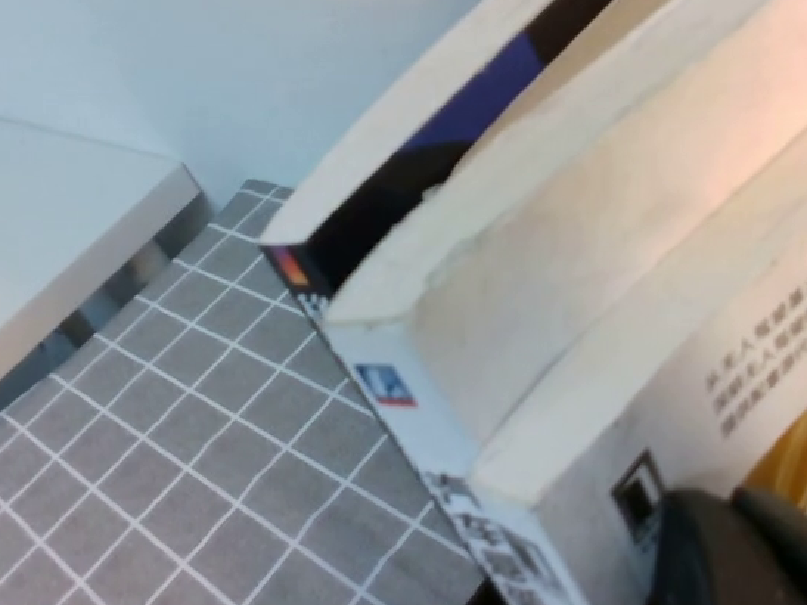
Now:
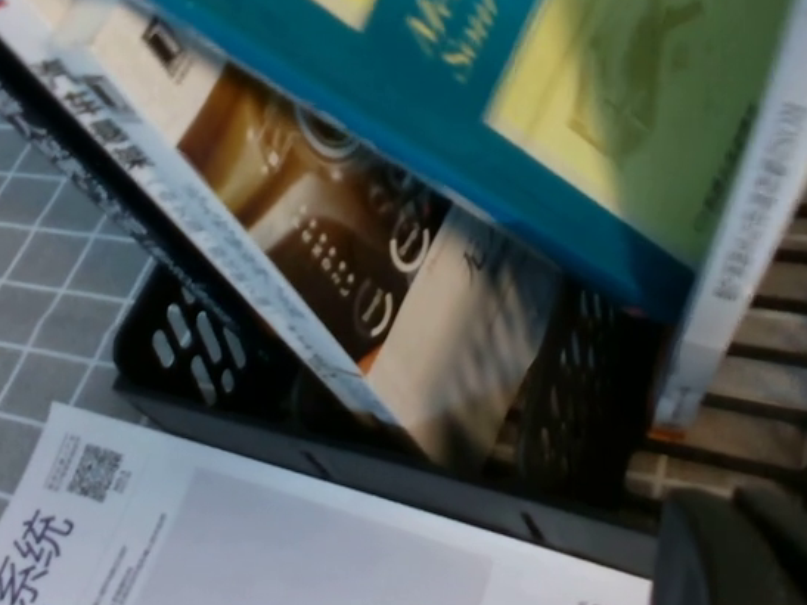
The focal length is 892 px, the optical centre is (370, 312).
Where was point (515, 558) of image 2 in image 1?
out of view
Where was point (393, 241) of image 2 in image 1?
out of view
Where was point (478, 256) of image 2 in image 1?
out of view
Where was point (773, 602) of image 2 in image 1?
on the gripper
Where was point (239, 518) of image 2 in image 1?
out of view
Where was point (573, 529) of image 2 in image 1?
out of view
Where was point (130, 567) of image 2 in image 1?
out of view
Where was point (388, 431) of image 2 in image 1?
out of view
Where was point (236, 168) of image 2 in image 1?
out of view
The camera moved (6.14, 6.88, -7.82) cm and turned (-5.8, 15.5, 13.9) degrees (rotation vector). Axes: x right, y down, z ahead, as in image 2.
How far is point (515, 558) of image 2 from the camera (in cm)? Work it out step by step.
Same point in image 1: out of view, so can't triangulate
Depth ≈ 30.3 cm
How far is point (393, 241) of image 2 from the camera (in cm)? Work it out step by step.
Same point in image 1: out of view, so can't triangulate
Depth ≈ 28.0 cm
